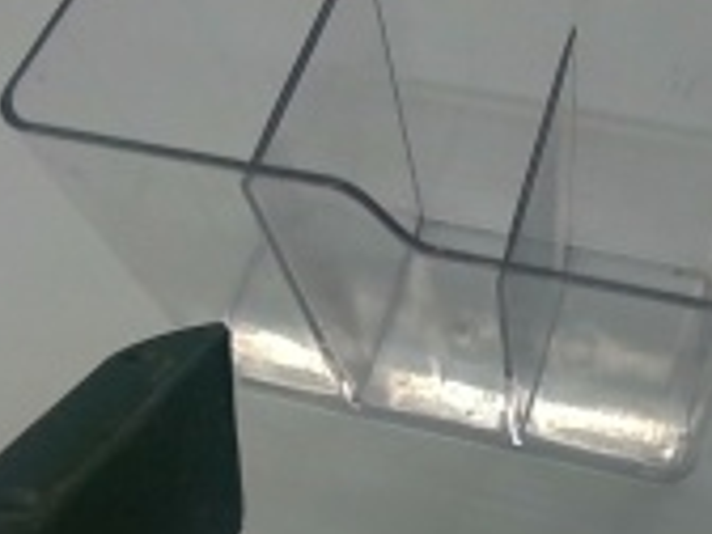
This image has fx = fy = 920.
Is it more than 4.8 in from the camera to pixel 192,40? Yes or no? Yes.
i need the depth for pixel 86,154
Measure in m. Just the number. 0.16
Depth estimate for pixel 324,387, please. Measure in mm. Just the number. 235
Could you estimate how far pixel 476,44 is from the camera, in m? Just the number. 0.20
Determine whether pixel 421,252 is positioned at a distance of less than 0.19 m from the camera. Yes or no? Yes.
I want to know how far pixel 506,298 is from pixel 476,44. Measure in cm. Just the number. 7
